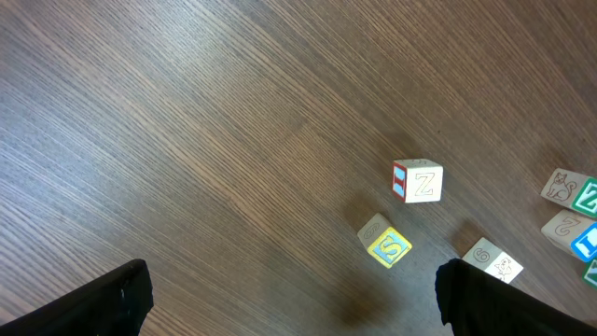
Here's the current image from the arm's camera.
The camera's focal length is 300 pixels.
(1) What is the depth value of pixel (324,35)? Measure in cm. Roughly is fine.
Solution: 24 centimetres
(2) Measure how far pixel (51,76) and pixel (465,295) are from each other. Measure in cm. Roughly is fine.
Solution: 30 centimetres
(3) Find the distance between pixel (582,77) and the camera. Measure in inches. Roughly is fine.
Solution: 11 inches
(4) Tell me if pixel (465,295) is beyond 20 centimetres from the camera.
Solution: no
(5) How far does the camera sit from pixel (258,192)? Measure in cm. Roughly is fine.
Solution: 27 centimetres
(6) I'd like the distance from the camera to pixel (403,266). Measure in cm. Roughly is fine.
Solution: 30 centimetres
